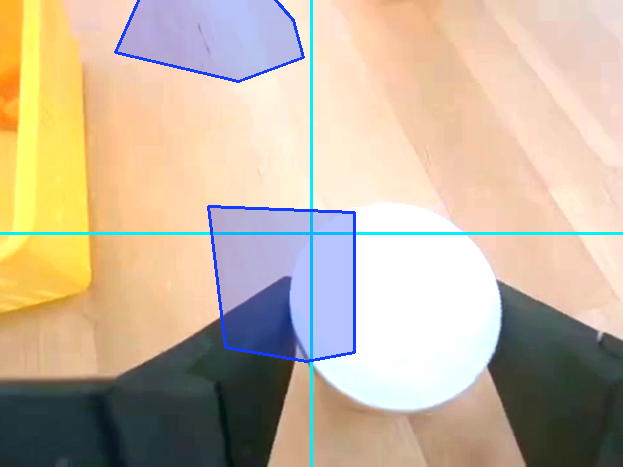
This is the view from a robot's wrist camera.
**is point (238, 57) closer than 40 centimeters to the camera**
Yes.

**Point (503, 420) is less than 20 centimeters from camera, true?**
Yes.

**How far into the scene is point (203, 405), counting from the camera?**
About 5.5 centimeters.

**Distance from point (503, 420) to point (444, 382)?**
About 7.2 centimeters.

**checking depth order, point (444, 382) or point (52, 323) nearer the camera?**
Point (444, 382).

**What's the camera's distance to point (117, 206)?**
About 17.7 centimeters.

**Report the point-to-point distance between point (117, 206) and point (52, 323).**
About 4.9 centimeters.

